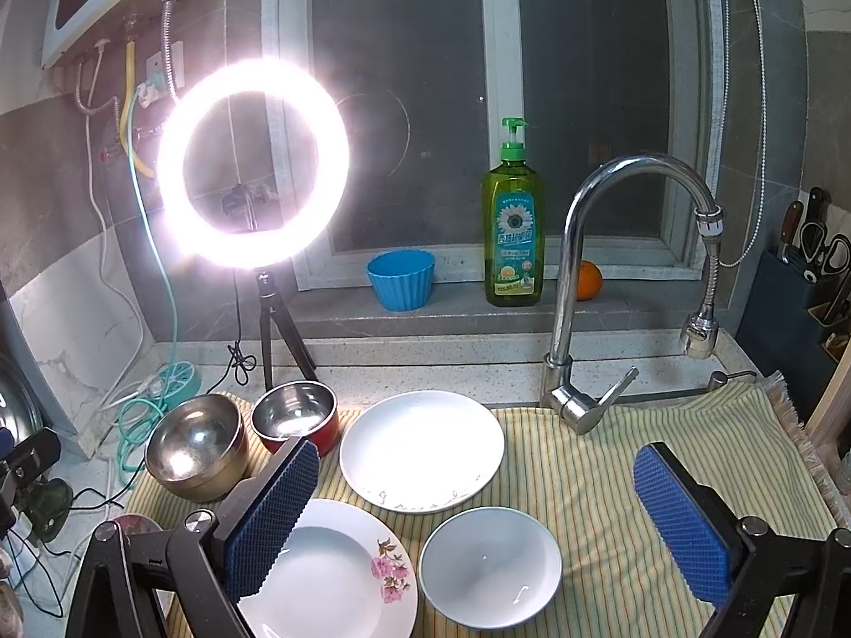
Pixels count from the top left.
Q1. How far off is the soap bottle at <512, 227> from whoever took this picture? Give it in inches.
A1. Approx. 20.6 in.

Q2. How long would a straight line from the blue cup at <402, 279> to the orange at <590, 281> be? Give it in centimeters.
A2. Approx. 28.9 cm.

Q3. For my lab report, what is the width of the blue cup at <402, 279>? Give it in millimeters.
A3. Approx. 99 mm.

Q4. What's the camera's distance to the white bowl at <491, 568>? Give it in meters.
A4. Approx. 0.292 m.

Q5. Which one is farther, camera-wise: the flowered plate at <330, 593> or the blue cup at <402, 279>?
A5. The blue cup.

